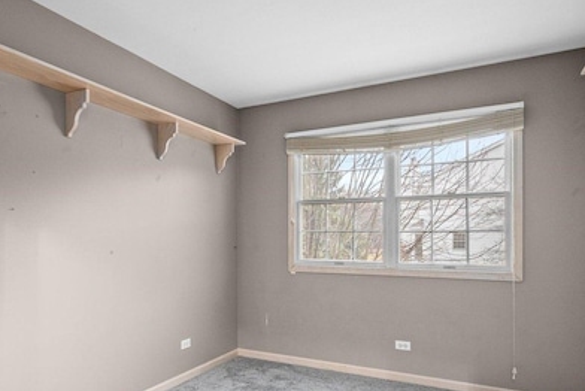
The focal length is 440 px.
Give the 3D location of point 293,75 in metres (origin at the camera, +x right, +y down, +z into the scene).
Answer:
(-0.02, -1.02, 3.97)

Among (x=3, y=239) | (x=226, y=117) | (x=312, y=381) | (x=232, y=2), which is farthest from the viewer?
(x=226, y=117)

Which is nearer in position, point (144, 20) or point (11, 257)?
point (11, 257)

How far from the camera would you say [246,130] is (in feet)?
15.6

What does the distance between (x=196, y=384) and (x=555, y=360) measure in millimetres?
2824

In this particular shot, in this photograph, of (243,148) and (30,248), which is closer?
(30,248)

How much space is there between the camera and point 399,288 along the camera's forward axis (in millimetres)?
3991

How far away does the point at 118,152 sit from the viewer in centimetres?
312

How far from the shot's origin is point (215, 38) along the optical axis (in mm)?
3190

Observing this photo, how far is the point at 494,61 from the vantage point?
12.6ft

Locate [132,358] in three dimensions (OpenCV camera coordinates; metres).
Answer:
(-1.22, 1.24, 3.10)

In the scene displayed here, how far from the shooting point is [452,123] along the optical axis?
3.92 metres

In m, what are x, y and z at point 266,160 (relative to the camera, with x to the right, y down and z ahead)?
(-0.29, -0.35, 4.62)

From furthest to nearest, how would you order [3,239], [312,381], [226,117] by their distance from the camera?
[226,117]
[312,381]
[3,239]

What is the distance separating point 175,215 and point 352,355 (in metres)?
2.10

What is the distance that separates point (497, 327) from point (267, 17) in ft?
9.58

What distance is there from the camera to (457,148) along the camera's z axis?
3.97m

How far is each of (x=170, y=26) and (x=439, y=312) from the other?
3.08 meters

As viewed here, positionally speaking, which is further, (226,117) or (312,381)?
(226,117)

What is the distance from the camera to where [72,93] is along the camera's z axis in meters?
2.68

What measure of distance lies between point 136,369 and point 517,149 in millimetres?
3417

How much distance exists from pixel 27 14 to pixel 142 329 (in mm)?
2257

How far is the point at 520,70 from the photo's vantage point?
3.80 m
